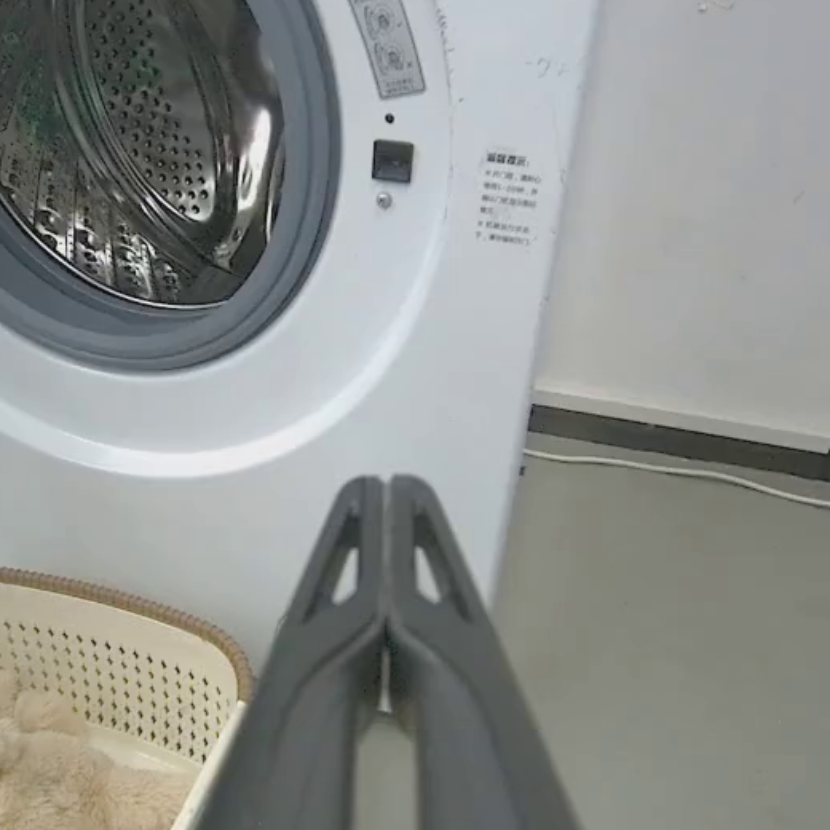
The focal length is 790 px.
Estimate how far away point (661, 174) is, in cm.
87.8
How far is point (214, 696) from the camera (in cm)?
59.2
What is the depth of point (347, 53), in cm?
41.1
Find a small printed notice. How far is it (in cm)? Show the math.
Position in the image: (509, 176)
Edge pixels: (504, 245), (514, 151)
Span in the image = √((514 - 504)² + (245 - 151)²) = 95 px
Actual span ≈ 4.7 cm
Distance = focal length × actual span / span in the image = 790 × 4.7 / 95 = 39.1 cm
